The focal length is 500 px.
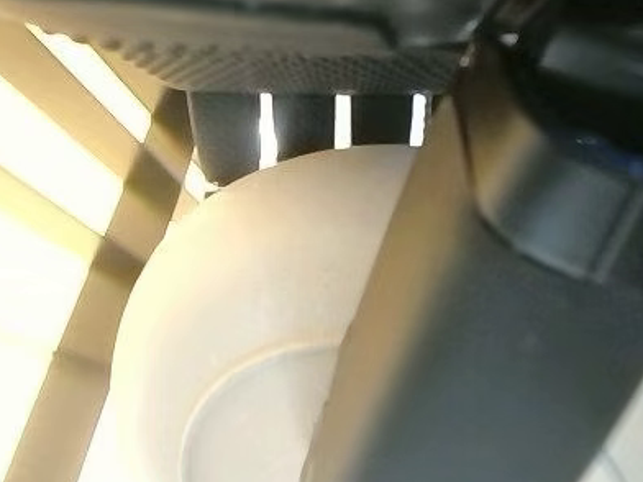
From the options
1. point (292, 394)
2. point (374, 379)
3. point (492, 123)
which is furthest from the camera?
point (292, 394)

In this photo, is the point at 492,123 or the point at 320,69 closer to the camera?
the point at 492,123

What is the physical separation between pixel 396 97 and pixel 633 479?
110mm

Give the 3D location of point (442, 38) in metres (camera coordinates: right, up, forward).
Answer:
(0.020, 0.033, 0.079)

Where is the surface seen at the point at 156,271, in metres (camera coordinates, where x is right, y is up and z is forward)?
(-0.044, -0.008, 0.139)

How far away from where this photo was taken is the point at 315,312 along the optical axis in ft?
0.350

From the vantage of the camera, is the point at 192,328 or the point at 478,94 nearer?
the point at 478,94

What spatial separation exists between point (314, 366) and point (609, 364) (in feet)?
0.181

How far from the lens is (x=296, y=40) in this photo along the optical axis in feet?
0.277

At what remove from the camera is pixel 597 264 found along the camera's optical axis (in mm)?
57

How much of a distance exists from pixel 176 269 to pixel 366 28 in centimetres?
8.4

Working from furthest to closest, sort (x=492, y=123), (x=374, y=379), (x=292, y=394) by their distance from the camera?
1. (x=292, y=394)
2. (x=374, y=379)
3. (x=492, y=123)

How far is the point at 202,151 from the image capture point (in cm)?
14.6

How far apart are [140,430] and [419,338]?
96mm

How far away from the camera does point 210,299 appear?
0.128m

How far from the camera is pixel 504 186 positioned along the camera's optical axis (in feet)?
0.172

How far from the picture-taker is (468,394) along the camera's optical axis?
63mm

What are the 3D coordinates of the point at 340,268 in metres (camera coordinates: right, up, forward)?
(0.004, -0.006, 0.102)

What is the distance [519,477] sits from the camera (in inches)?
2.86

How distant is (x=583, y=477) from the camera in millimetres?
83

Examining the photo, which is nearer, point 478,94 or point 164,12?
point 478,94

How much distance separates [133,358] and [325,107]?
80 mm

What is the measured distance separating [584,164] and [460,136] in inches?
0.58
